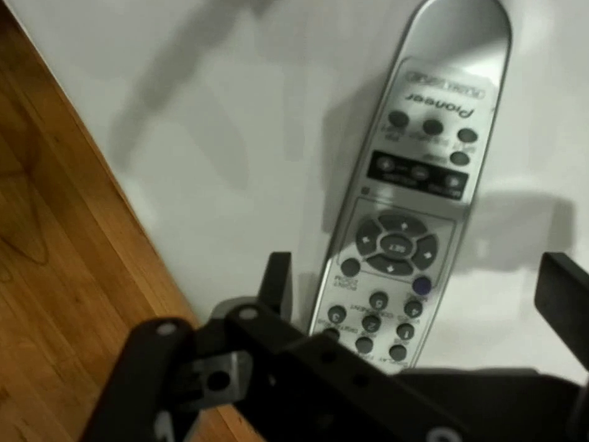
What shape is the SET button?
The SET button is oval.

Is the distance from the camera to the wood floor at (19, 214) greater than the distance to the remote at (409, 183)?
yes

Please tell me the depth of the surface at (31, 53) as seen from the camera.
approximately 734 millimetres

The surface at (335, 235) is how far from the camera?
approximately 191 millimetres

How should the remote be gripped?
By its sides, avoiding the buttons

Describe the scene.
A silver Pioneer remote lies on a plain white surface, with its brand name appearing upside down. Black gripper parts reach in from the bottom and right, and soft shadows fall across the surface. A brown wood floor shows at the left.

